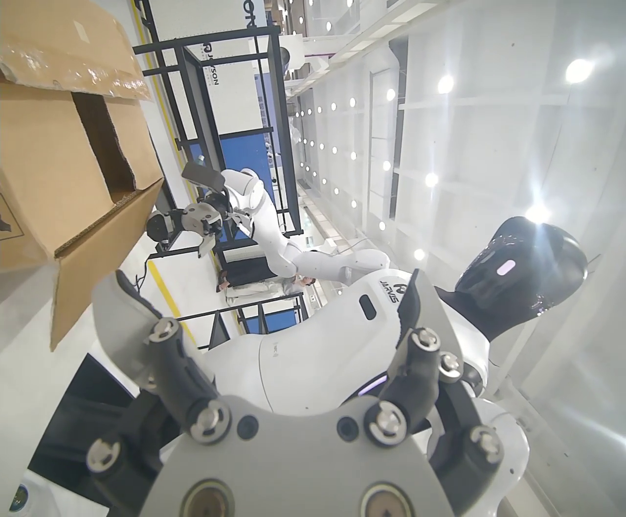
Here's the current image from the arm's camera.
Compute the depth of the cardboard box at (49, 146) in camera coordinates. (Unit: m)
Depth: 0.17 metres.
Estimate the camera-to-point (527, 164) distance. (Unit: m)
About 3.45 metres from the camera.
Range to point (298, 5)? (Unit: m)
4.50 metres.
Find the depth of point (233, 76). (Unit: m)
It's 2.40 metres away.
